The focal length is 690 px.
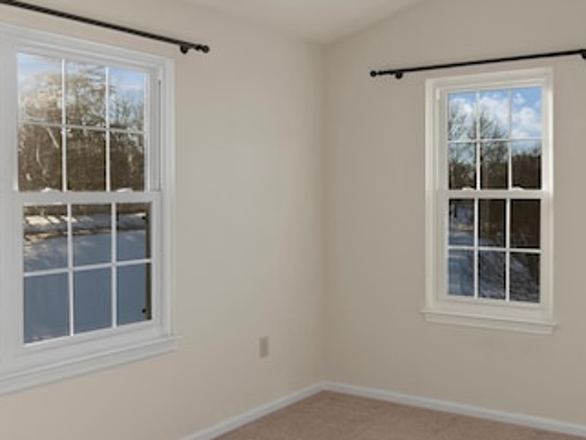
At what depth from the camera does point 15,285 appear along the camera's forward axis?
3113 mm

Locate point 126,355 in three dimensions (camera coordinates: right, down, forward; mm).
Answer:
(-826, 680, 3541)

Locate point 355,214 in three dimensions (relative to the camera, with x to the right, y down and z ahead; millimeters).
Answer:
(437, -36, 4801)

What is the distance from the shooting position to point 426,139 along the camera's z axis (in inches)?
176

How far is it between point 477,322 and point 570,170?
1094 mm

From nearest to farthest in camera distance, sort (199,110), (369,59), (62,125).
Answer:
1. (62,125)
2. (199,110)
3. (369,59)

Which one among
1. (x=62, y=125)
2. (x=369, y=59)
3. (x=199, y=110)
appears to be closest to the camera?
(x=62, y=125)

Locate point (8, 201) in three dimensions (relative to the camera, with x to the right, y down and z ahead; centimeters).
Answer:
(-121, -7, 309)

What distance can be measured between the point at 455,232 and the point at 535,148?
75cm

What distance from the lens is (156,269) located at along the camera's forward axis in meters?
3.76

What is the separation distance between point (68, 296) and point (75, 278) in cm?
9

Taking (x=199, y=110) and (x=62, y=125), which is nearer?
(x=62, y=125)

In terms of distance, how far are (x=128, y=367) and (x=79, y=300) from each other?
0.44m

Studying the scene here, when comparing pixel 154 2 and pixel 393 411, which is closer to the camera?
pixel 154 2

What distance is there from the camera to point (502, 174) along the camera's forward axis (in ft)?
13.9

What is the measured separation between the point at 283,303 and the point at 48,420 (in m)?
1.77

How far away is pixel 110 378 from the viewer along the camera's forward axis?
137 inches

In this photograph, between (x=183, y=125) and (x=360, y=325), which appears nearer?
(x=183, y=125)

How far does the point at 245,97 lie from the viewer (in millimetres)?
4254

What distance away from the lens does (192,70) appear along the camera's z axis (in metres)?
3.90

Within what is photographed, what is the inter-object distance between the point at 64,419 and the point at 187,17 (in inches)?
84.9

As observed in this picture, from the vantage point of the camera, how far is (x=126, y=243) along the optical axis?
11.9 feet

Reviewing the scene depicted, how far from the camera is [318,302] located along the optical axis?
4907 millimetres
